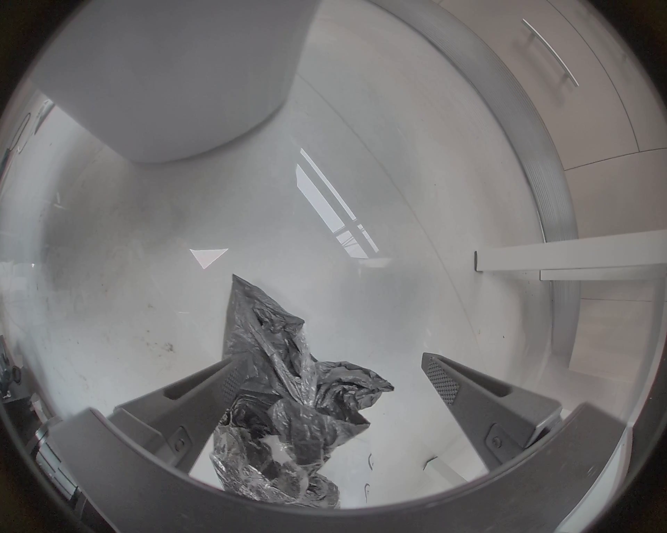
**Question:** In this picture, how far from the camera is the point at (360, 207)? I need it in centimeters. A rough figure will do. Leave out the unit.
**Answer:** 16

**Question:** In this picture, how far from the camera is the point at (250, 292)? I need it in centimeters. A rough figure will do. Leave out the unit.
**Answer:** 10

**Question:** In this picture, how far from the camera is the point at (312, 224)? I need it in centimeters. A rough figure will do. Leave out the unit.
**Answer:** 15

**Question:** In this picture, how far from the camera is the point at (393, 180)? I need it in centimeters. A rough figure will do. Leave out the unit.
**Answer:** 18

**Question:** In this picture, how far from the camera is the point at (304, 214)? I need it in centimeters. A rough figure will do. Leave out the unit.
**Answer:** 15

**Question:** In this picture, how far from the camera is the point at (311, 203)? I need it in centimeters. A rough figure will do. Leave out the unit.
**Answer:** 15

